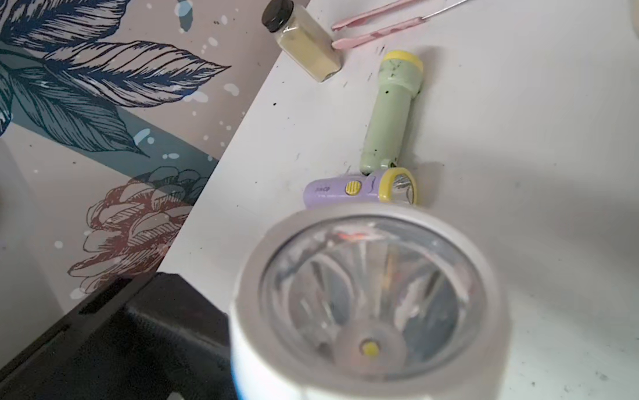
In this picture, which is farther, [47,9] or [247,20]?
[247,20]

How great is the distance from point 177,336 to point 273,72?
1.817 ft

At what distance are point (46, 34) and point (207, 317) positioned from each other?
1.838 ft

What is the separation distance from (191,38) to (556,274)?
1.967 ft

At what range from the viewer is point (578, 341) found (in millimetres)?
231

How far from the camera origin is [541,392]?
23.6 centimetres

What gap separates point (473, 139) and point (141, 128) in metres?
0.513

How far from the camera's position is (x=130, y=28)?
0.592 m

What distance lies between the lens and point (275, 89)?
2.031ft

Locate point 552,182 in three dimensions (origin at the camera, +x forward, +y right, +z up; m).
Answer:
(0.276, 0.177, 0.013)

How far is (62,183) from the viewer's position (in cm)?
61.2

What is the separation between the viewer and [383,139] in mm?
368

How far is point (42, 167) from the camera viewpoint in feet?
1.944

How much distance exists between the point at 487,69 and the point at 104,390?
360mm

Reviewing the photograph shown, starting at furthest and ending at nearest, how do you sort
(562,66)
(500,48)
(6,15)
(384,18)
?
(6,15), (384,18), (500,48), (562,66)

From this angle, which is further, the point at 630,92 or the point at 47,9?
the point at 47,9

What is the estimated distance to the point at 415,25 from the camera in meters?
0.446

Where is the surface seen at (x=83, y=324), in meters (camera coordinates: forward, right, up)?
(0.144, -0.079, -0.039)

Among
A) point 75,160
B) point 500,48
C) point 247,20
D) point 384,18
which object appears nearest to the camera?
point 500,48

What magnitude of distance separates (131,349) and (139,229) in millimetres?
584

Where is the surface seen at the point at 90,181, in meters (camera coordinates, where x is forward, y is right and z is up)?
(0.630, -0.336, 0.027)

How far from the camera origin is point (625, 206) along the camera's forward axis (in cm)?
23.7
